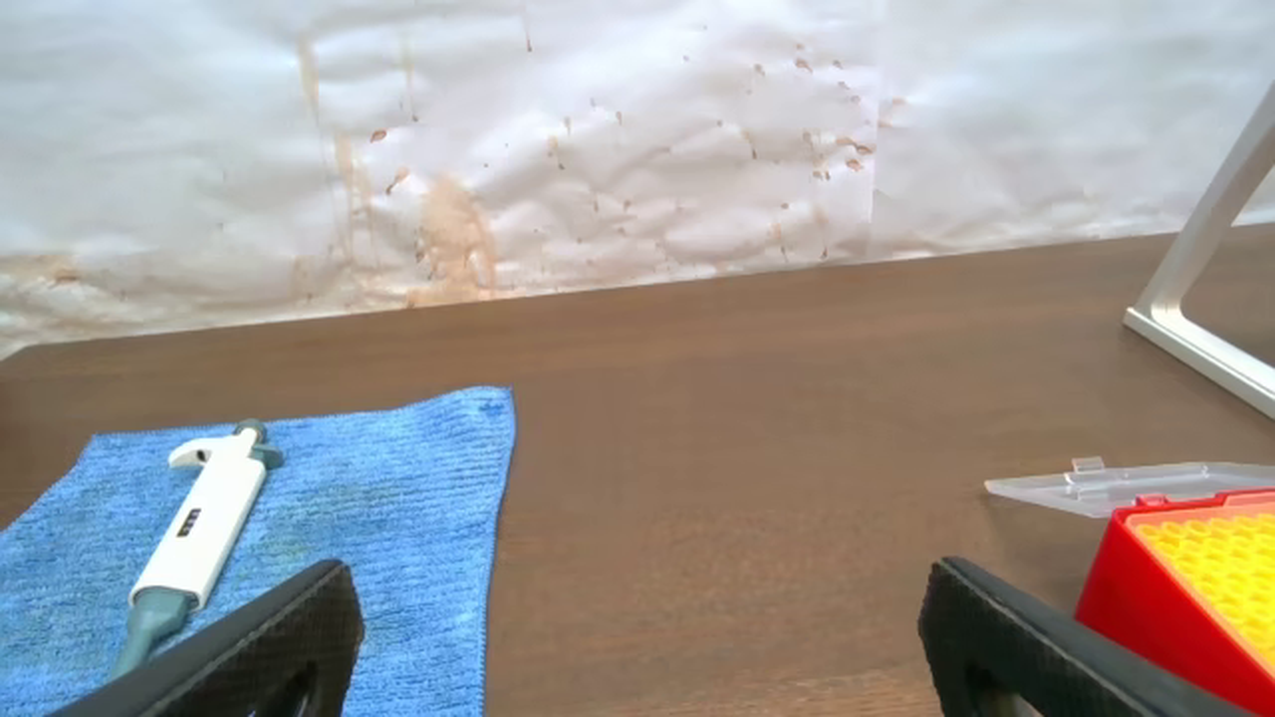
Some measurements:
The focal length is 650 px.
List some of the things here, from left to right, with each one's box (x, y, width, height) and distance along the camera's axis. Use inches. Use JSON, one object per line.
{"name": "blue cloth", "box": [0, 388, 516, 327], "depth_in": 14.5}
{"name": "white pipette", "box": [110, 420, 173, 259], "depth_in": 12.1}
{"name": "clear plastic lid", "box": [984, 458, 291, 60], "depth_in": 13.0}
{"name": "red pipette tip box", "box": [1076, 490, 199, 225], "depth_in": 8.5}
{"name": "silver metal stand", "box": [1124, 86, 151, 332], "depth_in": 17.9}

